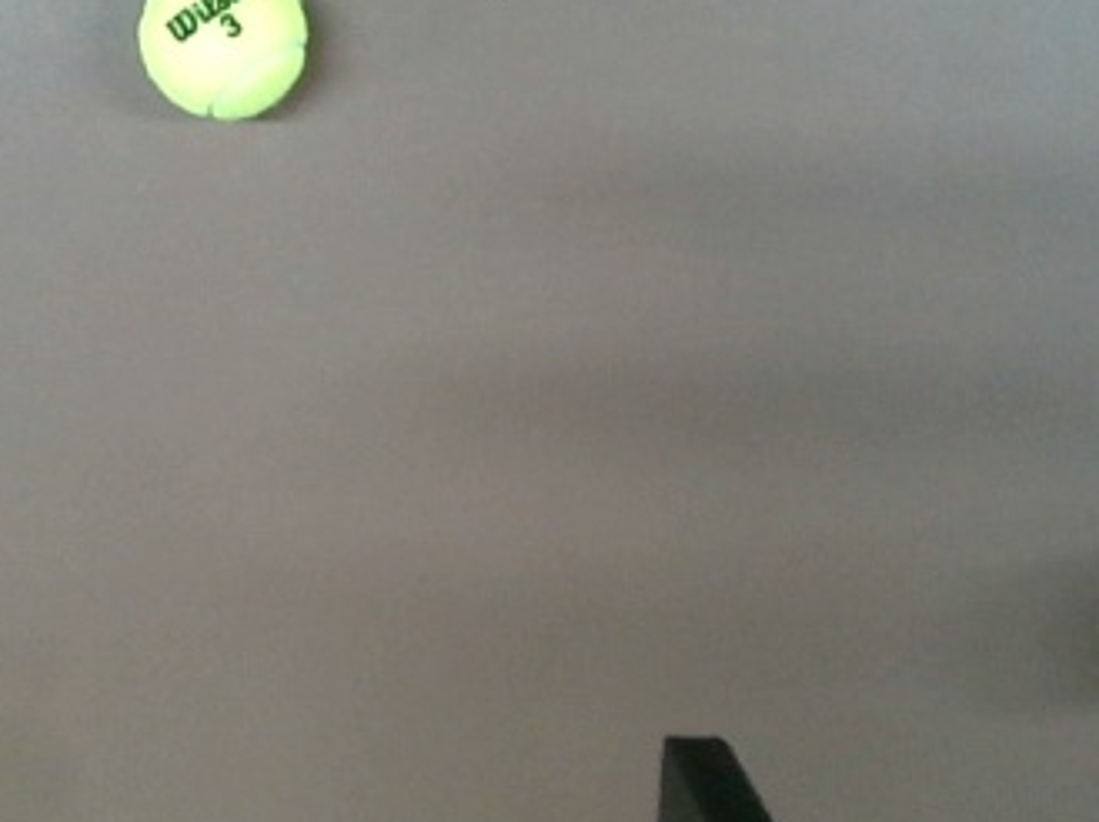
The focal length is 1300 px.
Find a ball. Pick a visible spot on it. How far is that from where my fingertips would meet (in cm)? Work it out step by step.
Where the fingertips would meet: pixel (280, 808), depth ≈ 16.4 cm
Ball: pixel (222, 35), depth ≈ 51.1 cm
Forward = object depth - fingertip depth = 51.1 - 16.4 = 34.7 cm
Right of the fingertips ≈ -4.5 cm
Down from the fingertips ≈ -17.4 cm
Straight-line distance = √(forward² + right² + down²) = √(34.7² + (-4.5)² + (-17.4)²) = 39.1 cm
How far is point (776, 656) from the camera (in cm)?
63.4
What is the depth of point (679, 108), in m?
0.58
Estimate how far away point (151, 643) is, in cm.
63.3
